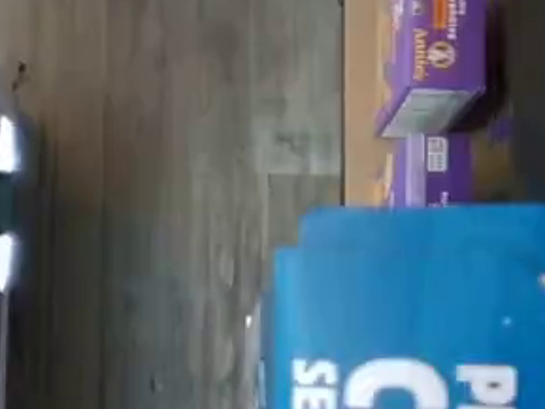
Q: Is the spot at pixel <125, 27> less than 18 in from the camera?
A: no
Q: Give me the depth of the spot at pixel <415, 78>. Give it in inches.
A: around 31.7 in
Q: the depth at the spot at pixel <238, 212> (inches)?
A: around 41.1 in
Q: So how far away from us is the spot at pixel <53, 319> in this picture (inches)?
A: around 40.2 in
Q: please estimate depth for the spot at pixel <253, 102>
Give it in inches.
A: around 41.7 in
